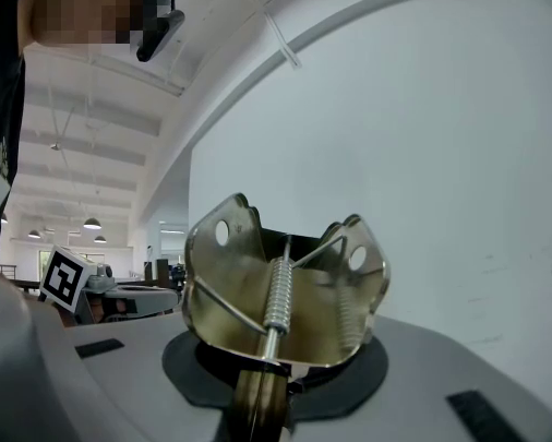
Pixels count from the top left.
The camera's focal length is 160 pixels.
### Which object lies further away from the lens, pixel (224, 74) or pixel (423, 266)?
pixel (224, 74)

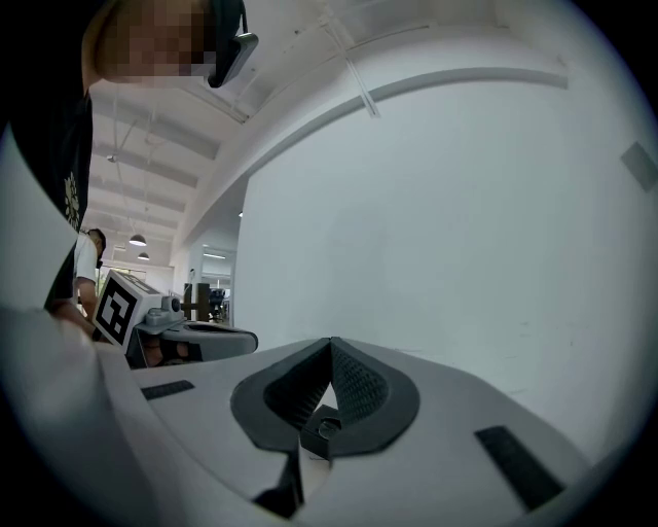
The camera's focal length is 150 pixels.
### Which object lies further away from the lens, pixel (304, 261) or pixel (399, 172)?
pixel (304, 261)

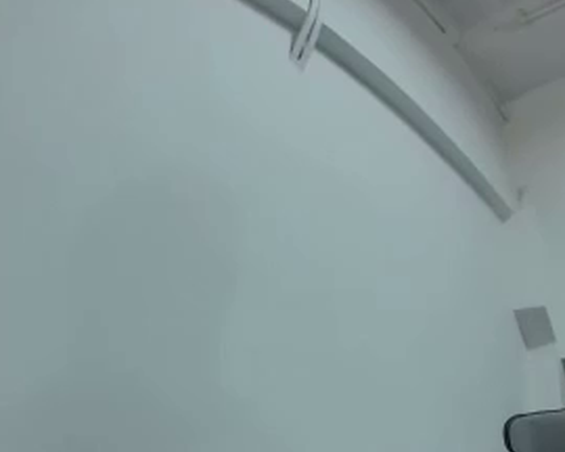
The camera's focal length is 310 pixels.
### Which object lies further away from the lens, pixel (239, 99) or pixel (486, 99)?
pixel (486, 99)

